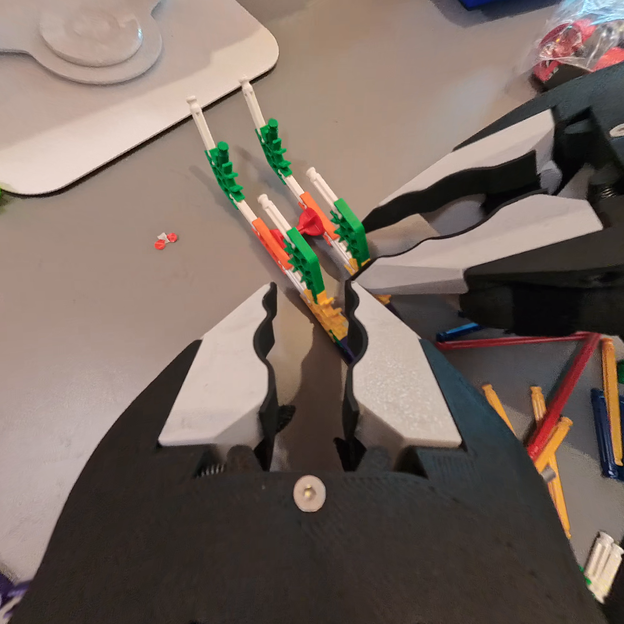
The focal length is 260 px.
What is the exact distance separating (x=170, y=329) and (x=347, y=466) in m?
0.131

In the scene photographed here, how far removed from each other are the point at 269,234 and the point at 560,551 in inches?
6.40

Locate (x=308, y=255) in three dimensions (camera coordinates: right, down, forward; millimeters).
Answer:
(-2, -29, 136)

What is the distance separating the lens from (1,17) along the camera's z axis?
178mm

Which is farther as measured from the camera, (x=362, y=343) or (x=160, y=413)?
(x=362, y=343)

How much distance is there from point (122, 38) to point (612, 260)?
0.990ft

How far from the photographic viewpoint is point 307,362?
0.163 meters

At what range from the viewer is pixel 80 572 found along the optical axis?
43 millimetres

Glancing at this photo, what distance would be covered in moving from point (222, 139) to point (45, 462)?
8.65 inches

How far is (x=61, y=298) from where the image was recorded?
0.490 feet

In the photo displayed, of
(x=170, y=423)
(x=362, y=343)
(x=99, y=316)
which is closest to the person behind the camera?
(x=170, y=423)

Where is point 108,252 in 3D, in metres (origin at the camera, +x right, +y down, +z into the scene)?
(-0.124, -0.036, 0.160)

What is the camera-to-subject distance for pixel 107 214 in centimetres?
16.5

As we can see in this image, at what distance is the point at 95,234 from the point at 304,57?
218 mm

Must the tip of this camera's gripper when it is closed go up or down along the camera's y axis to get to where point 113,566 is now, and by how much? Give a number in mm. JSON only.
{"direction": "down", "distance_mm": 55}

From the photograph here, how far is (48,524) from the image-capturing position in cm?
12.5

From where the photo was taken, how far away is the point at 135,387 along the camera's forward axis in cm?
14.5

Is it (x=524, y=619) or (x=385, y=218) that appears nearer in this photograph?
(x=524, y=619)

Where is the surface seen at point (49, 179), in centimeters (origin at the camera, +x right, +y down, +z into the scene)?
(-16.0, -8.1, 16.0)

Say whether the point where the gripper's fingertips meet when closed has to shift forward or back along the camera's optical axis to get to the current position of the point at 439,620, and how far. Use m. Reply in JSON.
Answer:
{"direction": "back", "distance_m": 0.115}

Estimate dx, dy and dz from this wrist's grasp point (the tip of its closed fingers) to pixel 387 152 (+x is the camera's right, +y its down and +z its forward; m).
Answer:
(0.061, -0.113, 0.059)

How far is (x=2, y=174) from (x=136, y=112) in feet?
0.288

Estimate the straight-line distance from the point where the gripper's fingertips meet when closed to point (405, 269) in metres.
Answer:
0.052

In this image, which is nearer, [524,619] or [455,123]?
[524,619]

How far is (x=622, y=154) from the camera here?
3.41 inches

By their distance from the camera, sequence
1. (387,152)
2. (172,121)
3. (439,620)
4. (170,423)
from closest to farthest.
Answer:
(439,620) → (170,423) → (172,121) → (387,152)

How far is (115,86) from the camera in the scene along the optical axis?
0.182 metres
